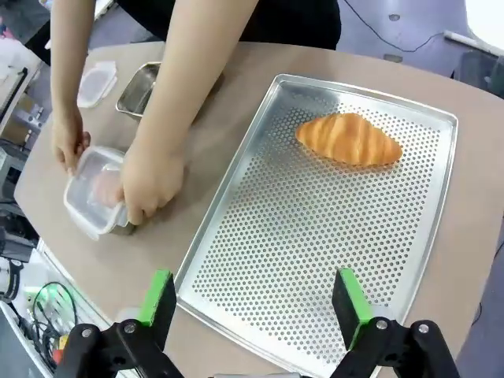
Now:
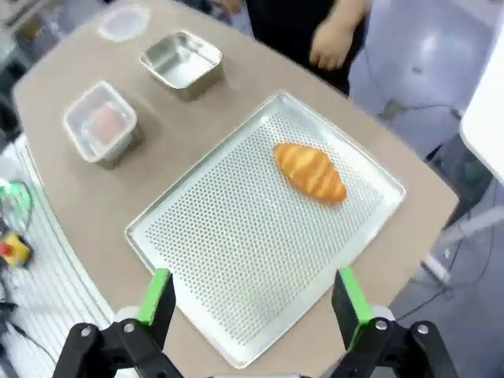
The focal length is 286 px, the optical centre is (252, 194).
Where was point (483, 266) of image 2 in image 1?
out of view
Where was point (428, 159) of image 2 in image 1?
hidden
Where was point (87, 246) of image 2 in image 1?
hidden
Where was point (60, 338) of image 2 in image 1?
out of view
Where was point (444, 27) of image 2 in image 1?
out of view
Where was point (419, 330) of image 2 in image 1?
on the gripper
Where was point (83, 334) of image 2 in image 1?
on the gripper
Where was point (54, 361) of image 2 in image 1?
out of view
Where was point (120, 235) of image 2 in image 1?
hidden
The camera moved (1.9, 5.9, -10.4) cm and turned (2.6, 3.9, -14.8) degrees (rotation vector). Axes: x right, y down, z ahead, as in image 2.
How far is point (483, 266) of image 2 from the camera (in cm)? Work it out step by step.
Same point in image 1: out of view, so can't triangulate
Estimated depth ≈ 116.3 cm
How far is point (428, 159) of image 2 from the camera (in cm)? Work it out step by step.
Same point in image 1: hidden, so can't triangulate
Estimated depth ≈ 125.1 cm
